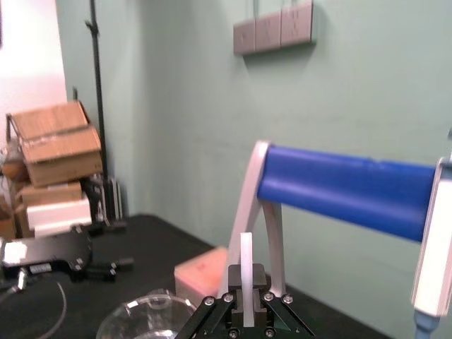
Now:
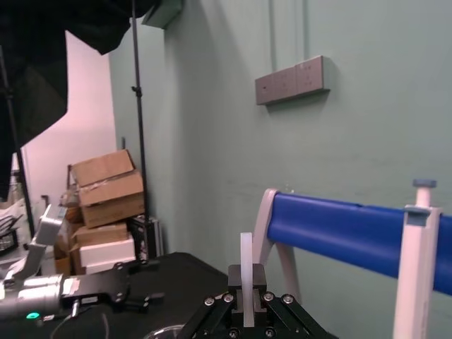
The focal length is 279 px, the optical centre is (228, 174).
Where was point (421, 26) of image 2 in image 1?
out of view
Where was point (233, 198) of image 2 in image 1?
[201, 158]
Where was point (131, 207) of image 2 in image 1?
[86, 165]
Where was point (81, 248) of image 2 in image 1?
[28, 209]
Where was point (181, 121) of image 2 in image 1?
[144, 71]
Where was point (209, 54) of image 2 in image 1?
out of view
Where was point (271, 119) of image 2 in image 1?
[249, 72]
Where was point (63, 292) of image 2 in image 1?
[5, 259]
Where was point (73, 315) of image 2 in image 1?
[20, 287]
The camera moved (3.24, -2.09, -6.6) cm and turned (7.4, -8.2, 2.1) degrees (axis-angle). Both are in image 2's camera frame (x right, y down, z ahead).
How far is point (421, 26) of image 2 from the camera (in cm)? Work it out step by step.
Same point in image 1: out of view, so can't triangulate
Depth ≈ 57.0 cm
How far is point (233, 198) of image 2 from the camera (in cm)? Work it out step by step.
Same point in image 1: (201, 158)
Lens distortion: small
Corrected for the turn = (201, 158) rotated by (-7.4, 8.2, -2.1) degrees = (241, 194)
Shift in x = 241 − 233 = 8 px, too small to triangulate
Depth ≈ 115.2 cm
